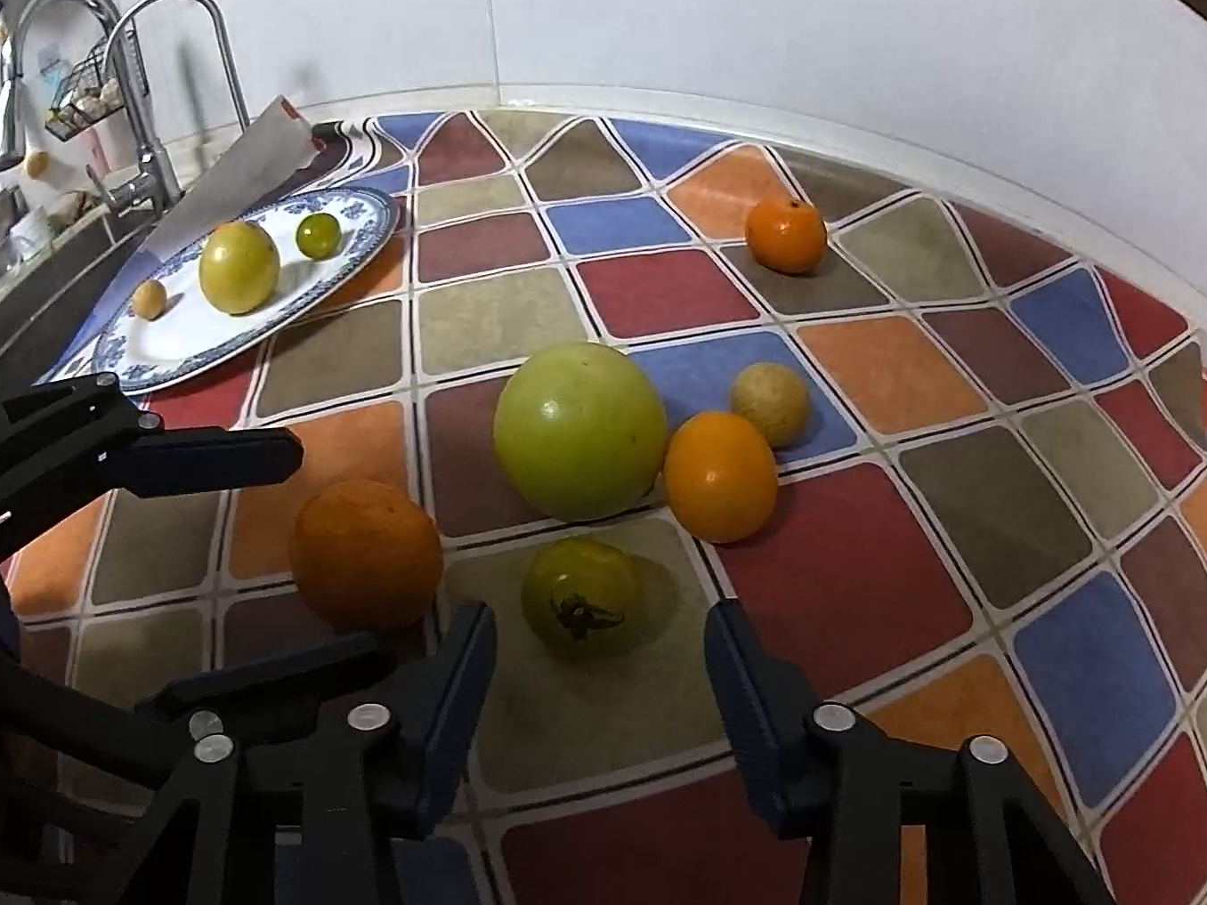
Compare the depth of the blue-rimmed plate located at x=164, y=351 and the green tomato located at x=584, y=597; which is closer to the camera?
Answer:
Pretty sure it's the green tomato.
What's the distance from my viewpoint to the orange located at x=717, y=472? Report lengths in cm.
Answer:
About 14.0 centimetres.
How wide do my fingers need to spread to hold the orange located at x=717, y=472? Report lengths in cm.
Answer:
Close to 3.1 centimetres.
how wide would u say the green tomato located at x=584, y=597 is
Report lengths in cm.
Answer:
Roughly 2.9 centimetres.
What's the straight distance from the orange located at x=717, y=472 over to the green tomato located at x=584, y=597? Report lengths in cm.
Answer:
4.8 centimetres or so.
